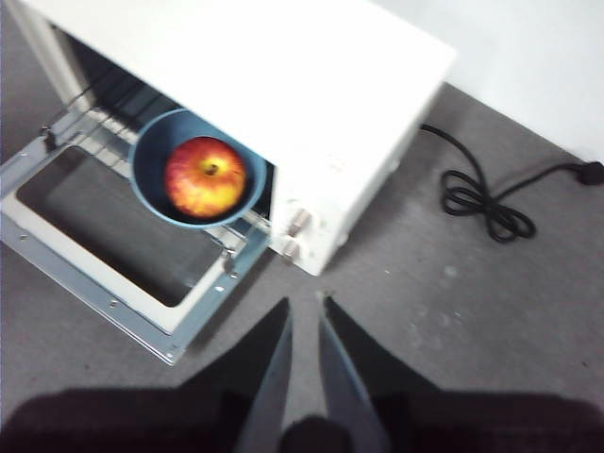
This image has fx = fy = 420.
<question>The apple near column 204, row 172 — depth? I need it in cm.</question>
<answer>37.5 centimeters.</answer>
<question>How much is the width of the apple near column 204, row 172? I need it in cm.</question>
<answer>7.0 centimeters.</answer>
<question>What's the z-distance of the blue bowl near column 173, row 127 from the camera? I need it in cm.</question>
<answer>40.8 centimeters.</answer>
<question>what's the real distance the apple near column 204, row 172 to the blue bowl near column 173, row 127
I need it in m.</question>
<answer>0.068 meters.</answer>
